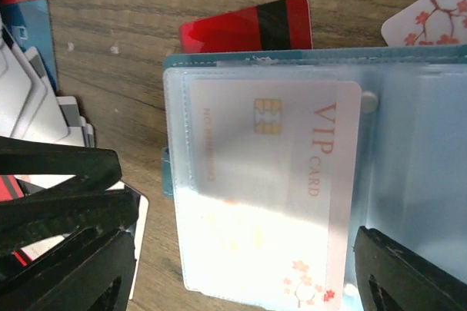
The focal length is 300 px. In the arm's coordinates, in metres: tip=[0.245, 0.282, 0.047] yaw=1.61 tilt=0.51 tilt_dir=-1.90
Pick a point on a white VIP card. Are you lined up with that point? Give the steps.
White VIP card: pixel (274, 142)
Spot straight below the gripper: (262, 226)
Gap right in the image ≈ 0.004 m
Gap up in the image ≈ 0.032 m
Image right, in the arm's axes = (cos(yaw), sin(yaw)) = (cos(1.61), sin(1.61)) = (-0.039, 0.999)
Image up, in the arm's axes = (-sin(yaw), cos(yaw)) = (-0.999, -0.039)
Move = gap right × image right + gap up × image up = 0.004 × (-0.039, 0.999) + 0.032 × (-0.999, -0.039) = (-0.032, 0.003) m
Goal = tip + move = (0.245, 0.282) + (-0.032, 0.003) = (0.213, 0.285) m
Distance to move = √((-0.032)² + 0.003²) = 0.032 m
Lined up (within 0.02 m)? 0.032 ≥ 0.02, so no
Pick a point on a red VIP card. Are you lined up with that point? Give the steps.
Red VIP card: pixel (277, 25)
Spot straight below the gripper: (262, 226)
Gap right in the image ≈ -0.002 m
Gap up in the image ≈ 0.069 m
Image right, in the arm's axes = (cos(yaw), sin(yaw)) = (cos(1.61), sin(1.61)) = (-0.039, 0.999)
Image up, in the arm's axes = (-sin(yaw), cos(yaw)) = (-0.999, -0.039)
Move = gap right × image right + gap up × image up = -0.002 × (-0.039, 0.999) + 0.069 × (-0.999, -0.039) = (-0.069, -0.005) m
Goal = tip + move = (0.245, 0.282) + (-0.069, -0.005) = (0.176, 0.277) m
Distance to move = √((-0.069)² + (-0.005)²) = 0.069 m
Lined up (within 0.02 m)? 0.069 ≥ 0.02, so no
